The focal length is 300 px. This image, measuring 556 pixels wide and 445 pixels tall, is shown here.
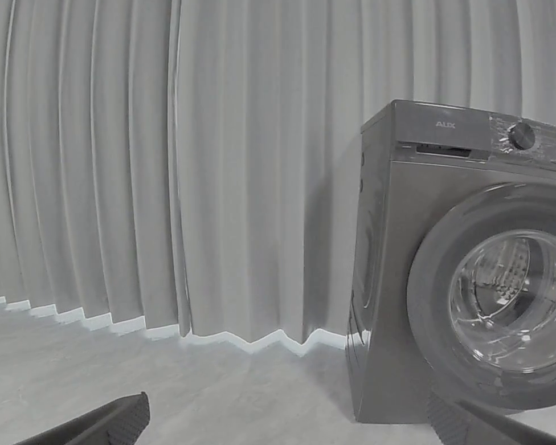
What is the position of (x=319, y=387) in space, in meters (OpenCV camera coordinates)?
(0.138, 0.542, 0.878)

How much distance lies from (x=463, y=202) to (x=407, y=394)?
0.509 metres

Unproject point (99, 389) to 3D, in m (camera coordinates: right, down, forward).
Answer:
(-0.607, 0.552, 0.812)

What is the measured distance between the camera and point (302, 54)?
0.884 metres

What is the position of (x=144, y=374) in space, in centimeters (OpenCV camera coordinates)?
(-47.6, 53.1, 91.4)

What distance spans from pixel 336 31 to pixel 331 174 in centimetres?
51.2

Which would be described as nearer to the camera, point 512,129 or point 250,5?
point 512,129

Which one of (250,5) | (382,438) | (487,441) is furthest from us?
(250,5)

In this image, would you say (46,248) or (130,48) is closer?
(130,48)

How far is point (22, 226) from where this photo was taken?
3.801 ft

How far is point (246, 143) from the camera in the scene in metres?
0.959

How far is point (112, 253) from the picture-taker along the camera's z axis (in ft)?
3.708

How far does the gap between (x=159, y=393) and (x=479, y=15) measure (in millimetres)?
1715

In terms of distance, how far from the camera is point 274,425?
2.364 ft

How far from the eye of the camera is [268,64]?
0.921 meters

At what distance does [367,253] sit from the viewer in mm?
756

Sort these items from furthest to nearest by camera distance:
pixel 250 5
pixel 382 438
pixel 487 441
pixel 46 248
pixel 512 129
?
pixel 46 248 → pixel 250 5 → pixel 382 438 → pixel 512 129 → pixel 487 441

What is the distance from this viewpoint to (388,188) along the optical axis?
0.581m

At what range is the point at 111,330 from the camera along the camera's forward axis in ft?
3.862

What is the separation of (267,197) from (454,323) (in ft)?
2.270

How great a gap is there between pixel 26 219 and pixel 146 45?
968mm

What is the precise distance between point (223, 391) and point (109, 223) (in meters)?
0.787

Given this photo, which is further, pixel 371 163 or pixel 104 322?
pixel 104 322
